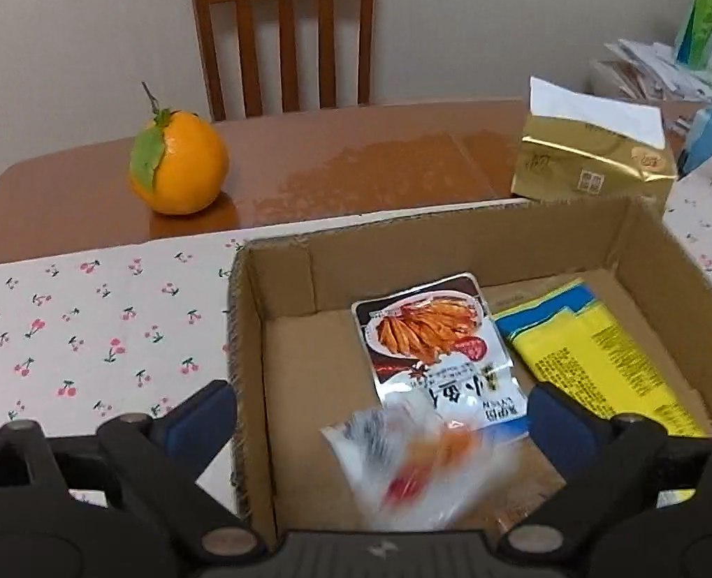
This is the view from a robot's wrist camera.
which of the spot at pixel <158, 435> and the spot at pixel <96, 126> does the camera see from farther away the spot at pixel <96, 126>
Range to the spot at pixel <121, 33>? approx. 0.940 metres
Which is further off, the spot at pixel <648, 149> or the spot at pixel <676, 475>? the spot at pixel <648, 149>
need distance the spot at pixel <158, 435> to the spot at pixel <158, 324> approx. 0.231 metres
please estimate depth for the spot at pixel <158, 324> approx. 0.318 metres
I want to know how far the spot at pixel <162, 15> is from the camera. approx. 0.934 metres
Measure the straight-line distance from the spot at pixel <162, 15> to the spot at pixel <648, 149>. approx. 0.982 metres
